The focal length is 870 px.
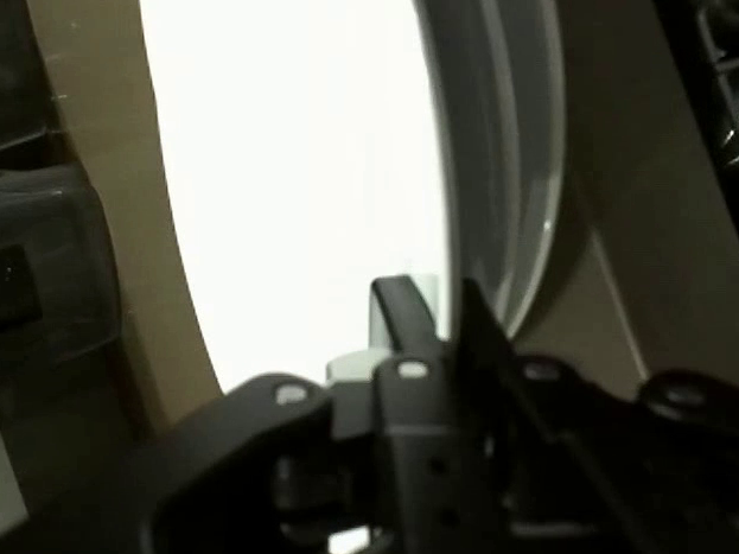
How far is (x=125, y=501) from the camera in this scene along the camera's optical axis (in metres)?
0.097

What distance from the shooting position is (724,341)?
209mm

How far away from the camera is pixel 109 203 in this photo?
0.578 metres

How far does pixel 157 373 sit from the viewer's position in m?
0.610

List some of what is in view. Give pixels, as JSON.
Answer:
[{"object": "top white plate", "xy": [293, 65]}]

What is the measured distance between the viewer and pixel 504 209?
0.507 feet

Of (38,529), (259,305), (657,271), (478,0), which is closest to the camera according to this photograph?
(38,529)

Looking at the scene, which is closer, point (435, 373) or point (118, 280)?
point (435, 373)

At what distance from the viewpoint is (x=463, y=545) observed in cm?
8.7

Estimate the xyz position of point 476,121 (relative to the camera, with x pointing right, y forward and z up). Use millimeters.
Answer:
(18, 148, 26)

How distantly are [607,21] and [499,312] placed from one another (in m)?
0.084

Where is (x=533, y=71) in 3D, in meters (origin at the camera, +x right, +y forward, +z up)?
(0.028, 0.155, 0.036)

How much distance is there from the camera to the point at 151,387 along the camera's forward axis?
0.634 m

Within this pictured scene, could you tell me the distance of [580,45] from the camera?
0.203 metres

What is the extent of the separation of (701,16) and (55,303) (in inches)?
17.59

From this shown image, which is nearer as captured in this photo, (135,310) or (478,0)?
(478,0)

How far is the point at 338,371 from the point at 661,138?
11.0 cm

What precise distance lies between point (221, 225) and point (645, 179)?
0.390 feet
